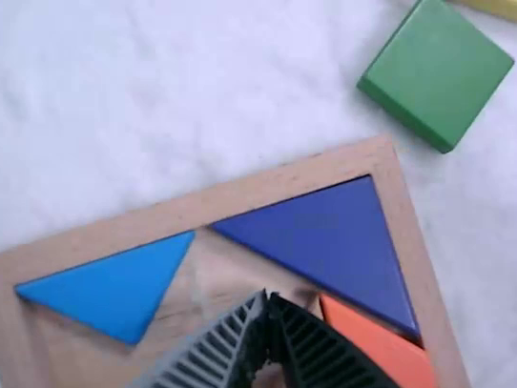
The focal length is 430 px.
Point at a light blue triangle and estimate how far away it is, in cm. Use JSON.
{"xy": [113, 293], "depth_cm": 11.5}
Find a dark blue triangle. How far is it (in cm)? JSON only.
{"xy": [327, 234], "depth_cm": 12.3}
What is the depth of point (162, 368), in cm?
9.4
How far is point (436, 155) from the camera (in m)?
0.135
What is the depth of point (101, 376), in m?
0.121
